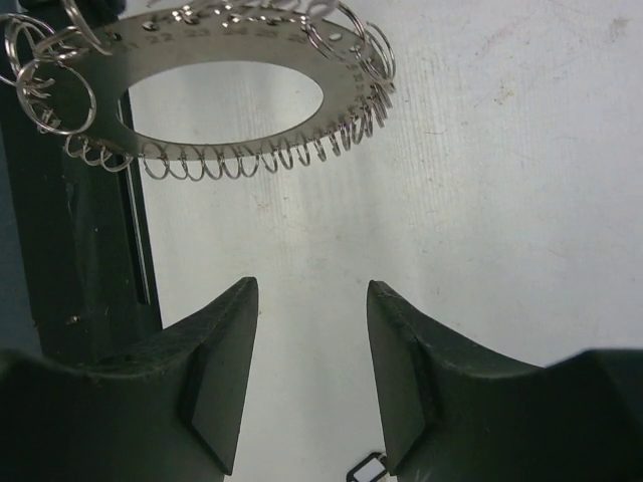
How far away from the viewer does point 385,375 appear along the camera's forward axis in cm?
11.4

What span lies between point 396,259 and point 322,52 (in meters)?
0.250

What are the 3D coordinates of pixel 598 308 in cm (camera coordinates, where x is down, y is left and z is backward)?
(5.8, -23.4, -32.8)

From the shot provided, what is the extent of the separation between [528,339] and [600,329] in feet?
0.186

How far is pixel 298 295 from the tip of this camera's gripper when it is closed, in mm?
231

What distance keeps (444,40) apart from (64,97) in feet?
1.011

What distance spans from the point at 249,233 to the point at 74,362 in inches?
9.77

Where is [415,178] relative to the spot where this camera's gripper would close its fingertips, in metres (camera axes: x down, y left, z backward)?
(-0.073, -0.088, -0.201)

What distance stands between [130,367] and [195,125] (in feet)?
1.179

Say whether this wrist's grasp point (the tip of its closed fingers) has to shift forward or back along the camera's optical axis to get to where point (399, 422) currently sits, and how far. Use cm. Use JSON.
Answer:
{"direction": "back", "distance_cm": 5.4}

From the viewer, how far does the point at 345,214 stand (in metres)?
0.364

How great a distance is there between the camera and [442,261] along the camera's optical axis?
1.148 ft

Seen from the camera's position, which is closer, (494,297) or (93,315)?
(494,297)

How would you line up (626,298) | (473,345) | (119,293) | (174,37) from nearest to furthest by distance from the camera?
(473,345), (174,37), (626,298), (119,293)

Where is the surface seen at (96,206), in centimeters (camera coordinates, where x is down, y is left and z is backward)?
(-3.5, 23.4, -41.3)

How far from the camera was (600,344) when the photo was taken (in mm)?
329

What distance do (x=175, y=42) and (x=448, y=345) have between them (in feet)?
0.362

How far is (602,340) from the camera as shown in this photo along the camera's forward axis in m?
0.329

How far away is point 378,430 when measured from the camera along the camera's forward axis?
37.0 cm

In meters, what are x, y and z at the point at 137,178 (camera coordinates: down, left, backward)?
(-0.063, 0.188, -0.405)

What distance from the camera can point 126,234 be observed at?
410 mm

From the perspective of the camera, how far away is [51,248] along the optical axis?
0.426 m

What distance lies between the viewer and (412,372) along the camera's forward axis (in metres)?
0.080

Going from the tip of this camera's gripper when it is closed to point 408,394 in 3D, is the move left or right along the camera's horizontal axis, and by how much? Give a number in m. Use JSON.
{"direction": "right", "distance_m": 0.022}

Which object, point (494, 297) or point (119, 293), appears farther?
point (119, 293)

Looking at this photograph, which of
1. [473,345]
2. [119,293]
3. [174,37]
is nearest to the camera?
[473,345]

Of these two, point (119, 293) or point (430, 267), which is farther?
point (119, 293)
